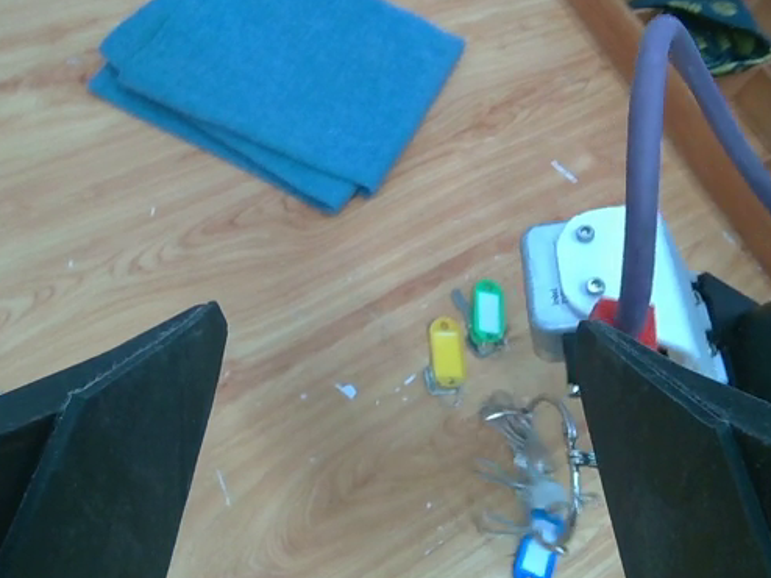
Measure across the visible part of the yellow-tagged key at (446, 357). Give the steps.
Physical size: about 5.0 cm
Edges: (446, 317), (446, 389)
Size in the image = 389 - 317 = 72 px
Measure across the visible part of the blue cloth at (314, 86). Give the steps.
Physical size: about 24.3 cm
Edges: (154, 0), (411, 138)
Size in the image = sqrt((411 - 154)^2 + (138 - 0)^2) = 292 px
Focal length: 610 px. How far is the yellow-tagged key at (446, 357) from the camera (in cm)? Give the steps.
Depth = focal length * physical size / size in the image = 610 * 5.0 / 72 = 42.4 cm
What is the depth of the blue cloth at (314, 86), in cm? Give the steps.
Depth = focal length * physical size / size in the image = 610 * 24.3 / 292 = 50.8 cm
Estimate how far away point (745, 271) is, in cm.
48.2
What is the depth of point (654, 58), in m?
0.147
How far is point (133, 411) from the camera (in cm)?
10.1
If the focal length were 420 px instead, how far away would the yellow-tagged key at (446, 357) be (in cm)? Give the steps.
Depth = focal length * physical size / size in the image = 420 * 5.0 / 72 = 29.2 cm
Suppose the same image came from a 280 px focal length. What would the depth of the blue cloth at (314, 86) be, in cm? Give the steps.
Depth = focal length * physical size / size in the image = 280 * 24.3 / 292 = 23.3 cm
